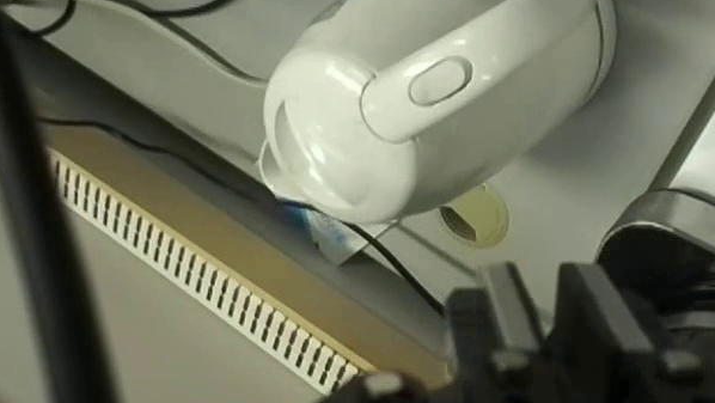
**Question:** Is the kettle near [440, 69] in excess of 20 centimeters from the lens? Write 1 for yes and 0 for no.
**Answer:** 1

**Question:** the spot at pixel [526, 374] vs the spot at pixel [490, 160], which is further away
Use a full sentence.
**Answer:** For the spot at pixel [526, 374] versus the spot at pixel [490, 160], the deeper object is the spot at pixel [490, 160].

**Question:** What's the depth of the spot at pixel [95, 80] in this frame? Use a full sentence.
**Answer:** The spot at pixel [95, 80] lies at roughly 99.0 centimeters from the camera.

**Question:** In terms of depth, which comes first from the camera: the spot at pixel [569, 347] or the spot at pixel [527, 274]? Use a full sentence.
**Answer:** Out of the spot at pixel [569, 347] and the spot at pixel [527, 274], closest to the camera is the spot at pixel [569, 347].

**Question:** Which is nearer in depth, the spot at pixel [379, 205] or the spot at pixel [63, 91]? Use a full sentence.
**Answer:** For the spot at pixel [379, 205] versus the spot at pixel [63, 91], closer to the camera is the spot at pixel [379, 205].

